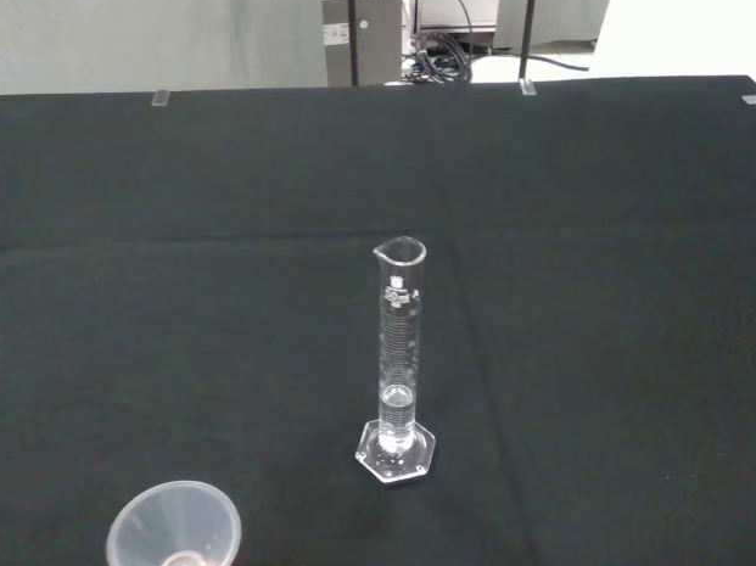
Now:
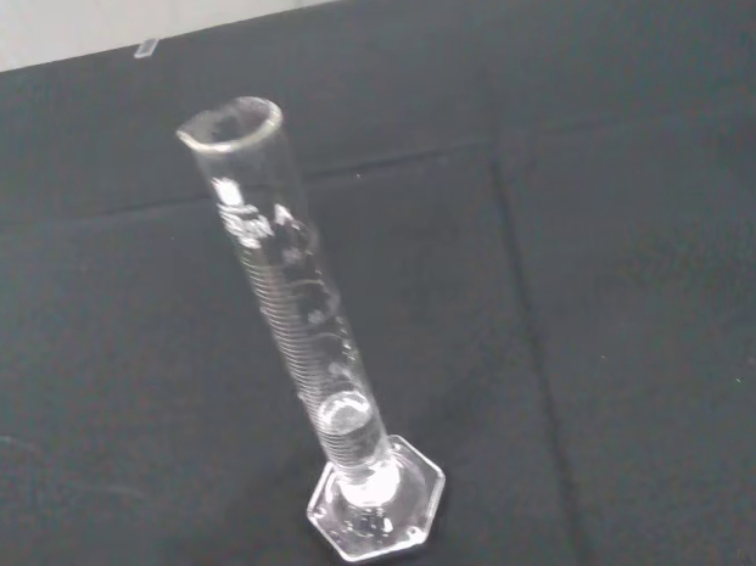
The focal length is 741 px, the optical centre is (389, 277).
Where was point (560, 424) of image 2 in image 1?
[499, 414]
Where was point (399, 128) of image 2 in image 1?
[381, 205]
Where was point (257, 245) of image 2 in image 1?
[399, 306]
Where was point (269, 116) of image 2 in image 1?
[422, 251]
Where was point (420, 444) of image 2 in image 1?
[419, 420]
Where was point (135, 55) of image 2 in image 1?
[152, 103]
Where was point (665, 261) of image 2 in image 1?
[557, 323]
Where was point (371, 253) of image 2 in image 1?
[372, 296]
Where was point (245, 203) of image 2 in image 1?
[402, 288]
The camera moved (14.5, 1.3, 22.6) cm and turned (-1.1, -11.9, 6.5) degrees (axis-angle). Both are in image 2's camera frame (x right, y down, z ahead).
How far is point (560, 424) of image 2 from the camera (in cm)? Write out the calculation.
Same point in image 1: (499, 414)
Lens distortion: small
With the camera's turn undone = (499, 414) rotated by (1.1, 11.9, -6.5) degrees = (678, 384)
Shift in x = 678 - 560 = 118 px
Pixels from centre = 678 - 389 = 289 px
Depth = (focal length * move right - pixels from centre * move ahead) / shift = (741 * 14.5 - 289 * 22.6) / 118 = (10744.5 - 6531.4) / 118 = 4213.1 / 118 = 35.7 cm
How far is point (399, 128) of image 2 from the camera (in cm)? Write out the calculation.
Same point in image 1: (381, 205)
Lens distortion: small
With the camera's turn undone = (381, 205) rotated by (1.1, 11.9, -6.5) degrees = (527, 182)
Shift in x = 527 - 399 = 128 px
Pixels from centre = 527 - 389 = 138 px
Depth = (focal length * move right - pixels from centre * move ahead) / shift = (741 * 14.5 - 138 * 22.6) / 128 = (10744.5 - 3118.8) / 128 = 7625.7 / 128 = 59.6 cm
